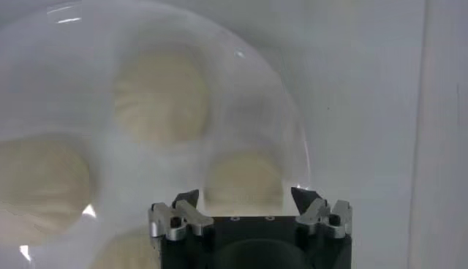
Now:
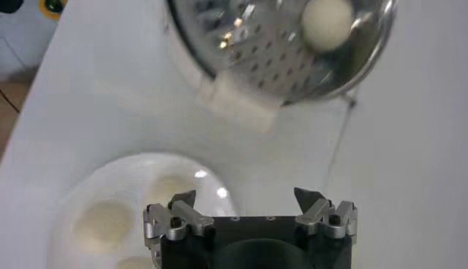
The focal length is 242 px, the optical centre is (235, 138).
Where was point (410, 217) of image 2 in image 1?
out of view
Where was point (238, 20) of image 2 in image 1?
out of view
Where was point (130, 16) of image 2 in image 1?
out of view
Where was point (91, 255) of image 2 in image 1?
[40, 245]
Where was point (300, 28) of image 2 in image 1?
out of view
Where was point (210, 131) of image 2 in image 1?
out of view
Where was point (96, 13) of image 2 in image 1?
out of view
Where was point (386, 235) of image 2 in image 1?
out of view
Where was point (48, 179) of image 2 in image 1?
out of view
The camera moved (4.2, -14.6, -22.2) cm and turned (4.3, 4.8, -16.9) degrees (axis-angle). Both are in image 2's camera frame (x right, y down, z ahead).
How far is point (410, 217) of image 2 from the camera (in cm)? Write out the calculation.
In image 1: out of view, so can't triangulate
Estimated depth ~ 56.5 cm
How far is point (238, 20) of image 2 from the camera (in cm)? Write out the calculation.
In image 1: out of view, so can't triangulate
Estimated depth ~ 31.4 cm
